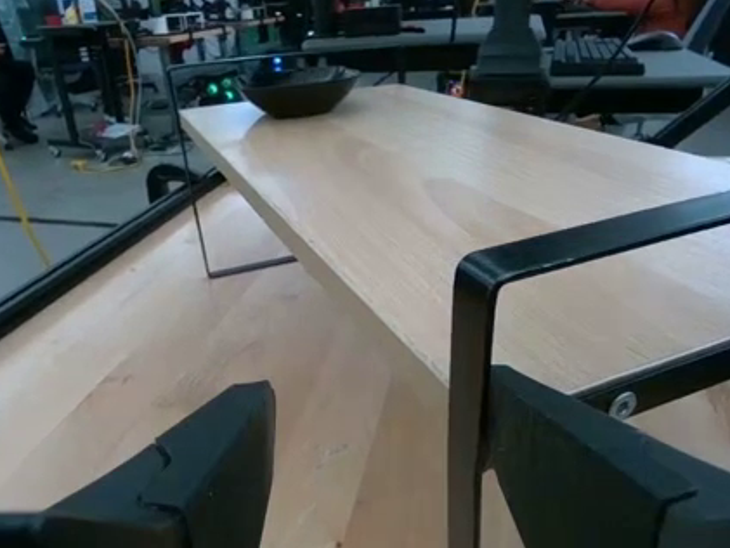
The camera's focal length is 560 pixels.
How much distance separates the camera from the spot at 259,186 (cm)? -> The depth is 26.7cm.
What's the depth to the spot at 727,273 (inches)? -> It's roughly 7.1in from the lens.
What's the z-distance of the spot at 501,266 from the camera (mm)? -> 107mm or so.
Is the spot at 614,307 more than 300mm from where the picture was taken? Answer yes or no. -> no
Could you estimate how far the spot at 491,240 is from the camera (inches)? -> Somewhere near 8.1in.
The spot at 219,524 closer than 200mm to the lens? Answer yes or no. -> yes
